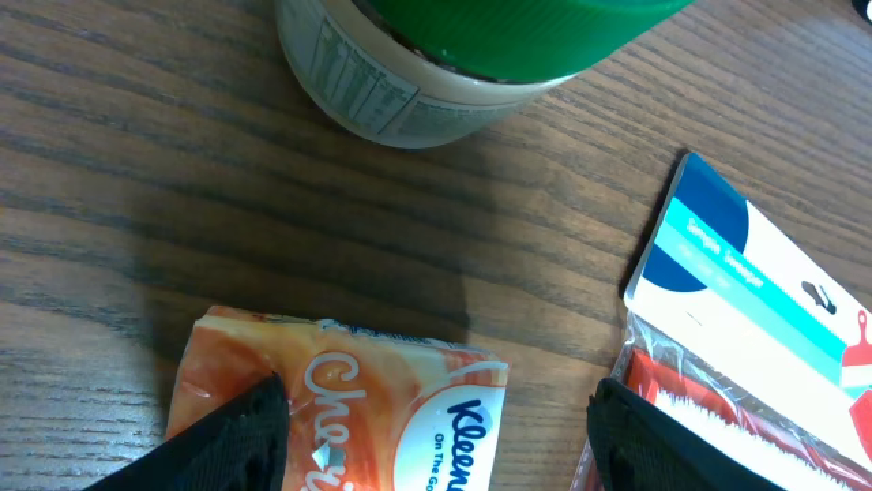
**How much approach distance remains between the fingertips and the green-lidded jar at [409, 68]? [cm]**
0.8cm

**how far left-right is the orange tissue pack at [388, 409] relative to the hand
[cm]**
1.0cm to the left

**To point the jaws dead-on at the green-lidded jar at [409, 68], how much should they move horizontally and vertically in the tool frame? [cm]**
0.4cm to the left / 6.6cm up

